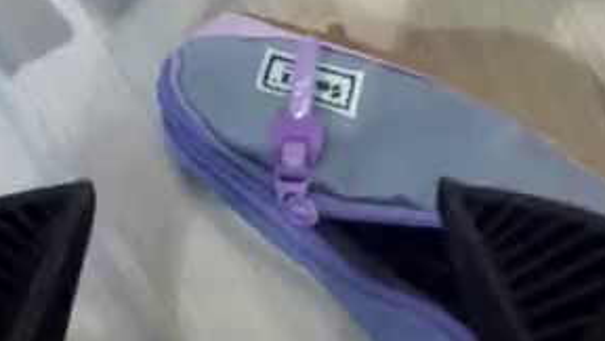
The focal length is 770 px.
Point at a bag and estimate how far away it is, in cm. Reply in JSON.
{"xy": [320, 133], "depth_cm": 26.9}
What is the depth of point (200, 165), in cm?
28.4
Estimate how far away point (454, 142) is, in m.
0.28
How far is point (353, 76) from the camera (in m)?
0.29
